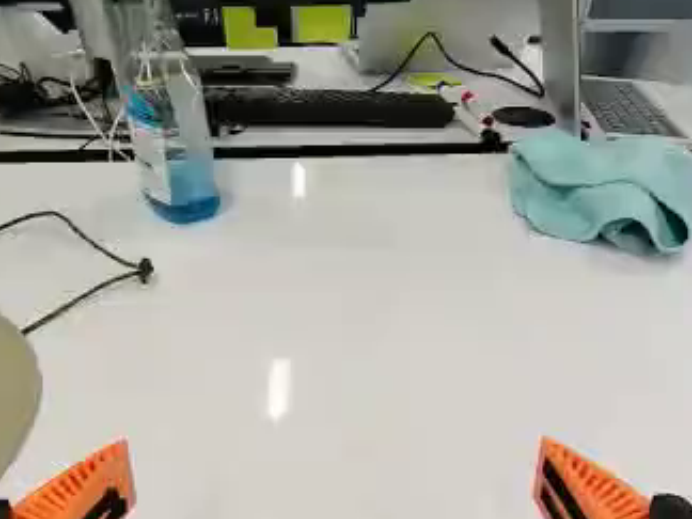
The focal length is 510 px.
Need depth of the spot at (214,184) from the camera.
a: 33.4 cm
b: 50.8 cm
b

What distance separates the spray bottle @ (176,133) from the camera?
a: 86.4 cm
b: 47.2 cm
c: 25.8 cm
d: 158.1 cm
b

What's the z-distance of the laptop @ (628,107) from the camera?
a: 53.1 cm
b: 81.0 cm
b

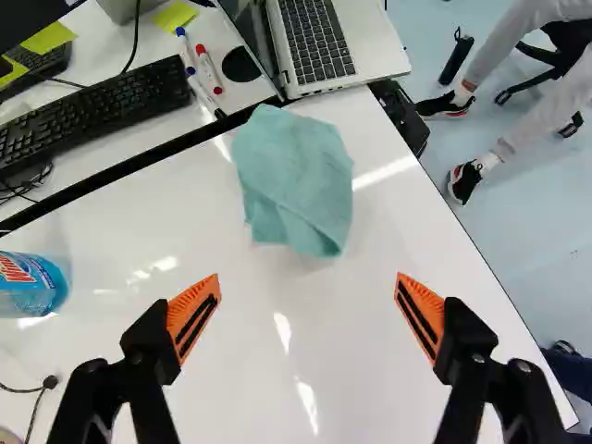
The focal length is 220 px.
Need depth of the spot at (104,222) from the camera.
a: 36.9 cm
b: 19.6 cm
a

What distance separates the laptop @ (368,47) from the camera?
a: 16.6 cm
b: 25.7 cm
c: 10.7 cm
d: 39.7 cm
d

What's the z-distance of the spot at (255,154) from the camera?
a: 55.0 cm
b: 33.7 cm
b

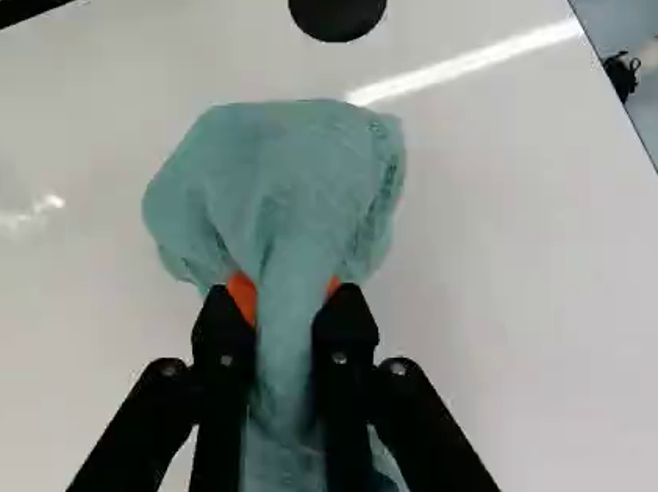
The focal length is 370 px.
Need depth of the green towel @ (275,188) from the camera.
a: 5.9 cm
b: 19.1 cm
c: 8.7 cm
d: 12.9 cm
d

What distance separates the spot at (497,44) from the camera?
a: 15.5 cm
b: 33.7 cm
b

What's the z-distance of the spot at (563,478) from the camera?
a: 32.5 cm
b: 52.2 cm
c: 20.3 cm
a

